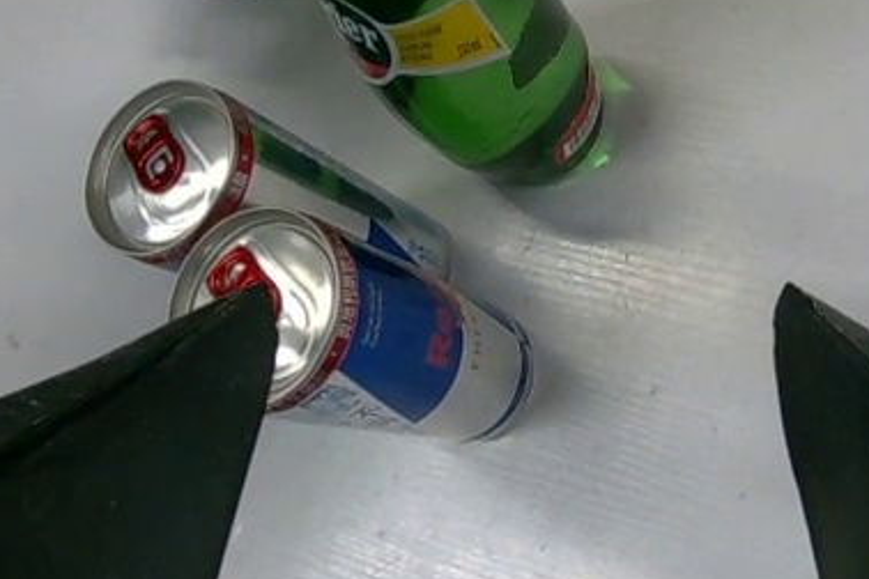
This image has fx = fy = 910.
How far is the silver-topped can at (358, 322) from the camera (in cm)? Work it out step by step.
Real size ≈ 4.8 cm
Edges: (309, 422), (392, 257)
Apparent size = √((392 - 309)² + (422 - 257)²) = 185 px
Distance from the camera = focal length × real size / apparent size = 910 × 4.8 / 185 = 23.6 cm
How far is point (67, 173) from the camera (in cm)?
44.9
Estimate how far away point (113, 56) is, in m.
0.460
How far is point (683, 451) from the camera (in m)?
0.308
